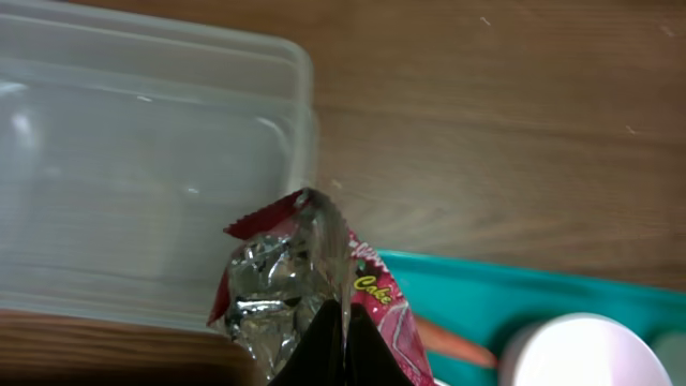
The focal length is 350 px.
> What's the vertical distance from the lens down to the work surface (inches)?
12.2 inches.
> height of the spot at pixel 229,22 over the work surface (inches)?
0.0 inches.
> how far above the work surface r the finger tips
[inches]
8.3 inches.
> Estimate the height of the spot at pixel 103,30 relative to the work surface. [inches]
3.7 inches.
